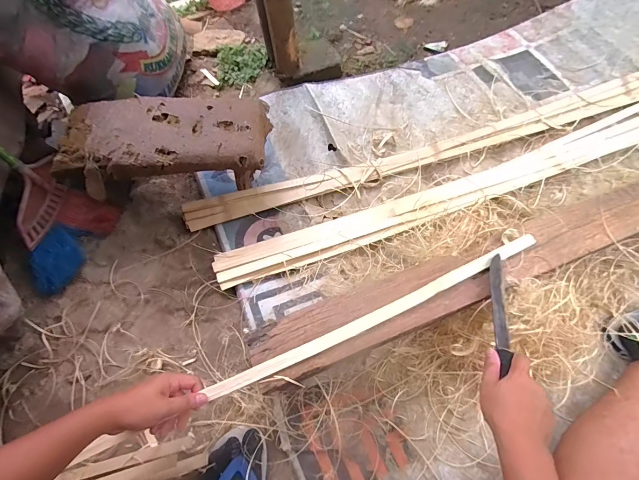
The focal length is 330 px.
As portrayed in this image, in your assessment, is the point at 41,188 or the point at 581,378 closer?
the point at 581,378

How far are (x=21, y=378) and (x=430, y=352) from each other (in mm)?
826

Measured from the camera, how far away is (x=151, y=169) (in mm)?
655

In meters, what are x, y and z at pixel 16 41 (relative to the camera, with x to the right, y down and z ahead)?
(-0.590, -0.386, 0.645)

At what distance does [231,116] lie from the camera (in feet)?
2.305

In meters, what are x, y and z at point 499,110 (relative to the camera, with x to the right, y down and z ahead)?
(0.515, -0.368, 0.968)

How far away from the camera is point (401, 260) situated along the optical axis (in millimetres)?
726

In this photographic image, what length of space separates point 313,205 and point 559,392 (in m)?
0.641

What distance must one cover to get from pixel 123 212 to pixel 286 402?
0.607 m

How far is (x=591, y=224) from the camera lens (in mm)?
671

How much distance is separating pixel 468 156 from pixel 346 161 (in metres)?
0.320

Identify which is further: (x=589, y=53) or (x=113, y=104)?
(x=589, y=53)

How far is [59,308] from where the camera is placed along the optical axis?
697 millimetres

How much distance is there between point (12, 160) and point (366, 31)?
3.609 ft

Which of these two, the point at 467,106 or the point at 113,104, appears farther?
the point at 467,106

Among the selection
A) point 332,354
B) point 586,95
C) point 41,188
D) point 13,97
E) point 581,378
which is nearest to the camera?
point 332,354

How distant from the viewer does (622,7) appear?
1.079 metres

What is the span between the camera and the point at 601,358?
2.161 feet

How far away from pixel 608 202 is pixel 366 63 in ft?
2.522

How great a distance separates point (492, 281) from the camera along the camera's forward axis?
1.934 feet

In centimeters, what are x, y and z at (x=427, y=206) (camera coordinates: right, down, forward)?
(25.8, -7.8, 79.6)

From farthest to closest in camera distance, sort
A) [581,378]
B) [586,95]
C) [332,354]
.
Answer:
[586,95], [581,378], [332,354]

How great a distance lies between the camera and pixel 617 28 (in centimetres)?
103.7
